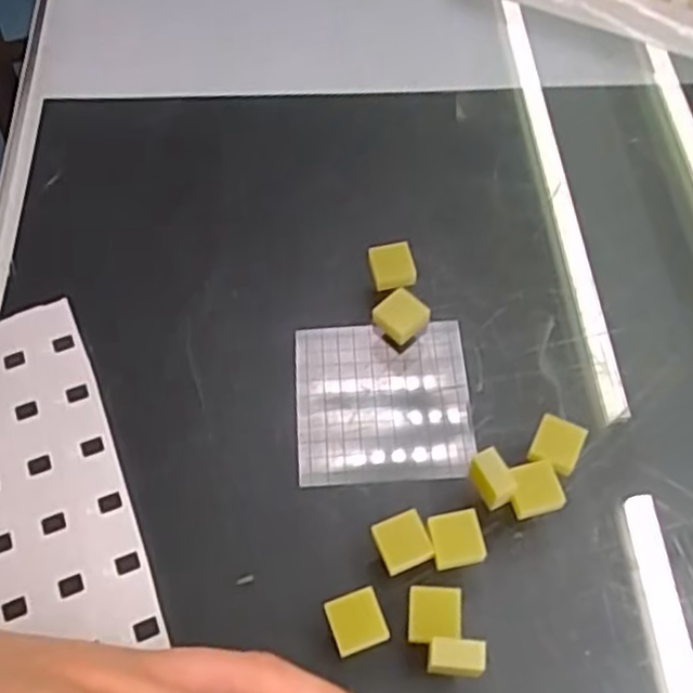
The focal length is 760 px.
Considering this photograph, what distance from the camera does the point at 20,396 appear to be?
0.180 m

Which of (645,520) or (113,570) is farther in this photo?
(645,520)

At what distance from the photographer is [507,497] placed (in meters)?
0.162

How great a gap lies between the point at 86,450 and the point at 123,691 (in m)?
0.065

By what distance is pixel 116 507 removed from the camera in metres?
0.168

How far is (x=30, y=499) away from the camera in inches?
6.62

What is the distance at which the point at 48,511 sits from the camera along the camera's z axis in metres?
0.167

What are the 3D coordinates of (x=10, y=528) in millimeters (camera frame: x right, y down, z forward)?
(-72, 39, 165)

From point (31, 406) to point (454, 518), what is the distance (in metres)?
0.100

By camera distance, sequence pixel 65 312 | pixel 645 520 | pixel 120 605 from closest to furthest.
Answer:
pixel 120 605
pixel 65 312
pixel 645 520

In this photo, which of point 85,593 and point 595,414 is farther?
point 595,414

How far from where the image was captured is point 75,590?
16.0 centimetres

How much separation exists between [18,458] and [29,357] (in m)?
0.026

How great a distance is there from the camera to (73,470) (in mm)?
172

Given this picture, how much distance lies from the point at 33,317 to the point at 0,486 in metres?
0.044

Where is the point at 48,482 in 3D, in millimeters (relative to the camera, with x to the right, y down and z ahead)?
(-66, 30, 171)

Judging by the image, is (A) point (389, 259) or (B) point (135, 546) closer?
(B) point (135, 546)

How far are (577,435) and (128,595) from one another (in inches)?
4.03

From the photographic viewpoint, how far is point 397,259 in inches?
7.67

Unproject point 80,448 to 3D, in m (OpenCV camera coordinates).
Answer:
(-0.060, 0.023, 0.174)

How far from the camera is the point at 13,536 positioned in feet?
0.539

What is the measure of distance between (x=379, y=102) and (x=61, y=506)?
152mm

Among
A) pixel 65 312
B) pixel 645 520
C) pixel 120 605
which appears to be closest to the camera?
pixel 120 605
